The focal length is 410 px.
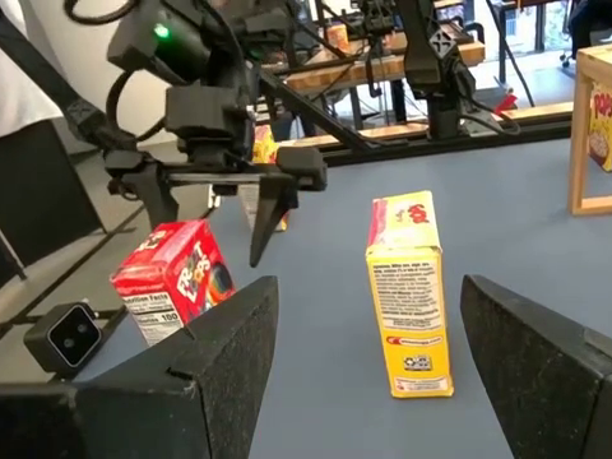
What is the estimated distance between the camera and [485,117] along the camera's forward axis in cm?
65.3

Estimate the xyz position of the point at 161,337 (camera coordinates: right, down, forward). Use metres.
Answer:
(-0.103, 0.077, 0.305)

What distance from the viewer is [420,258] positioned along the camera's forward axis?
0.224 m

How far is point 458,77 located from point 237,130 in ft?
1.339

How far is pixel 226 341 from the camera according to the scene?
0.070 m

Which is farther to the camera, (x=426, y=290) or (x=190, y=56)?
(x=190, y=56)

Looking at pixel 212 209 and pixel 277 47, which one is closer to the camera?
pixel 277 47

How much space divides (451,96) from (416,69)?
0.246ft

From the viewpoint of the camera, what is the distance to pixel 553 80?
11.323ft

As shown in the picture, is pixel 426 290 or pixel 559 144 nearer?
pixel 426 290

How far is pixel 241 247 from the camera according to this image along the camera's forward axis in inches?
21.07

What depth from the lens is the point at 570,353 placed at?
0.204 ft

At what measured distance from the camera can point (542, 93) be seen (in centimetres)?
323.4

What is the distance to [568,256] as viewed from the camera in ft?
1.226

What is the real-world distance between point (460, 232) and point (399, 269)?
252 millimetres

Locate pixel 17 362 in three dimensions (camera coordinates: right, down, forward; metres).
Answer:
(-1.263, 0.585, 1.906)

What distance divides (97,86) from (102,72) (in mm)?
159

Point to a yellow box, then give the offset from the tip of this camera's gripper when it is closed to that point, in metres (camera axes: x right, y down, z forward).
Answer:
(408, 295), offset (0.040, 0.021, 0.129)
